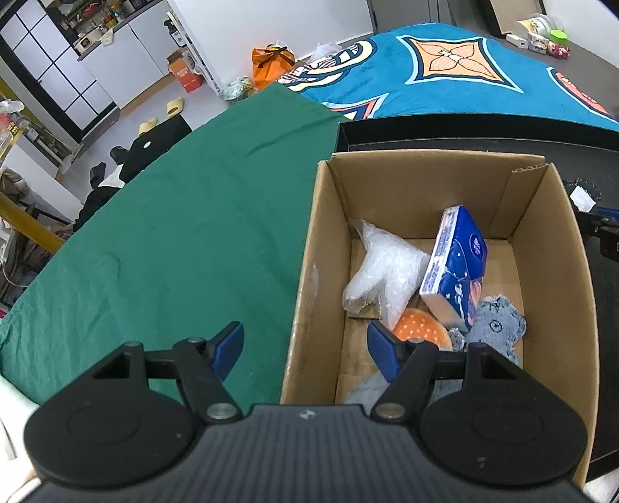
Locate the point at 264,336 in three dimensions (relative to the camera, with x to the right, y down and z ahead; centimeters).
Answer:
(-3.7, 7.0, 24.5)

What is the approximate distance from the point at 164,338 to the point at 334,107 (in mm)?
363

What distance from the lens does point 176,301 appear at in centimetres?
29.5

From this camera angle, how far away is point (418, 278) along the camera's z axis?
0.171 m

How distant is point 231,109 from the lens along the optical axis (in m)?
0.441

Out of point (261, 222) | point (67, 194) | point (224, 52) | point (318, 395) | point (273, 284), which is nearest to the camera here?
point (318, 395)

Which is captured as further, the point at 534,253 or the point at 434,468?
the point at 534,253

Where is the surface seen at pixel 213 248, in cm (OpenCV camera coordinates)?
(-10.2, -0.9, 31.0)

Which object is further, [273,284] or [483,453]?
[273,284]

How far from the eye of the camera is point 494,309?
0.165 metres

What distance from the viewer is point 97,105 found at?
202.8cm

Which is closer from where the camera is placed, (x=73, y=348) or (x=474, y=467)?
(x=474, y=467)

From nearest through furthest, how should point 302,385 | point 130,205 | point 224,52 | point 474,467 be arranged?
point 474,467 < point 302,385 < point 130,205 < point 224,52

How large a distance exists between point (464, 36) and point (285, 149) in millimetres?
430

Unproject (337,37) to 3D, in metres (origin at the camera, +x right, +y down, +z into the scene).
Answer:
(0.167, -1.165, 1.193)

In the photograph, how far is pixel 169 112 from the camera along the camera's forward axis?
4.816 ft

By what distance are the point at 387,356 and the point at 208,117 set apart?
154.8 cm

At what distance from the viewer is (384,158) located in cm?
16.1

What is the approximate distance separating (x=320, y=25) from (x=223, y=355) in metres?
1.578

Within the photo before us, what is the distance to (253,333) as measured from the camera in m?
0.249

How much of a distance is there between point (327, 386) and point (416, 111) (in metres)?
0.328

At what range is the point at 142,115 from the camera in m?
1.767

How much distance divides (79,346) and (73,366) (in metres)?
0.037
